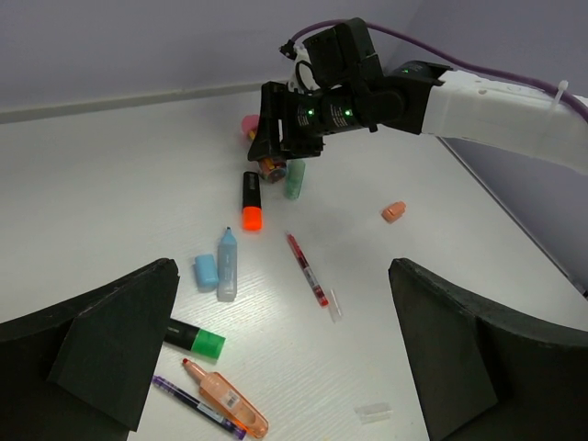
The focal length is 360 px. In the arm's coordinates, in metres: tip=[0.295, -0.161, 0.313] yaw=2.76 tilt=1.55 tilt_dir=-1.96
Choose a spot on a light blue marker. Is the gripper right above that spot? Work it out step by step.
Light blue marker: at (227, 247)
Where the gripper would land: (208, 405)
Offset right in the image ≈ -0.003 m
Offset up in the image ≈ 0.190 m
Image right, in the arm's axes = (cos(yaw), sin(yaw)) = (cos(2.76), sin(2.76)) = (-0.928, 0.372)
Image up, in the arm's axes = (-sin(yaw), cos(yaw)) = (-0.372, -0.928)
Move = offset right · image right + offset up · image up = -0.003 · (-0.928, 0.372) + 0.190 · (-0.372, -0.928) = (-0.068, -0.177) m
Goal = tip + move = (0.295, -0.161) + (-0.068, -0.177) = (0.227, -0.338) m
Length of the move = √((-0.068)² + (-0.177)²) = 0.190 m
Lined up (within 0.02 m)? 0.190 ≥ 0.02, so no
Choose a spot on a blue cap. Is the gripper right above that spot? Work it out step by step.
Blue cap: at (207, 275)
Where the gripper would land: (208, 405)
Offset right in the image ≈ -0.023 m
Offset up in the image ≈ 0.143 m
Image right, in the arm's axes = (cos(yaw), sin(yaw)) = (cos(2.76), sin(2.76)) = (-0.928, 0.372)
Image up, in the arm's axes = (-sin(yaw), cos(yaw)) = (-0.372, -0.928)
Move = offset right · image right + offset up · image up = -0.023 · (-0.928, 0.372) + 0.143 · (-0.372, -0.928) = (-0.032, -0.141) m
Goal = tip + move = (0.295, -0.161) + (-0.032, -0.141) = (0.263, -0.302) m
Length of the move = √((-0.032)² + (-0.141)²) = 0.145 m
Lined up (within 0.02 m)? 0.145 ≥ 0.02, so no
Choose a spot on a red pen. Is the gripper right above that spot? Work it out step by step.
Red pen: at (309, 275)
Where the gripper would land: (208, 405)
Offset right in the image ≈ 0.113 m
Offset up in the image ≈ 0.172 m
Image right, in the arm's axes = (cos(yaw), sin(yaw)) = (cos(2.76), sin(2.76)) = (-0.928, 0.372)
Image up, in the arm's axes = (-sin(yaw), cos(yaw)) = (-0.372, -0.928)
Move = offset right · image right + offset up · image up = 0.113 · (-0.928, 0.372) + 0.172 · (-0.372, -0.928) = (-0.169, -0.118) m
Goal = tip + move = (0.295, -0.161) + (-0.169, -0.118) = (0.126, -0.279) m
Length of the move = √((-0.169)² + (-0.118)²) = 0.206 m
Lined up (within 0.02 m)? 0.206 ≥ 0.02, so no
